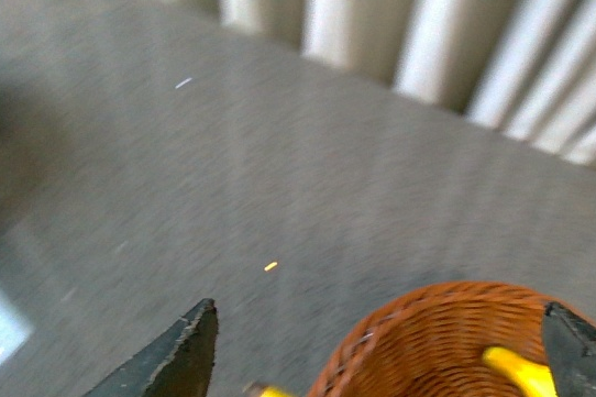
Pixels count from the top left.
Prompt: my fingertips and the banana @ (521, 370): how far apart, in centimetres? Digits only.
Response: 21.9

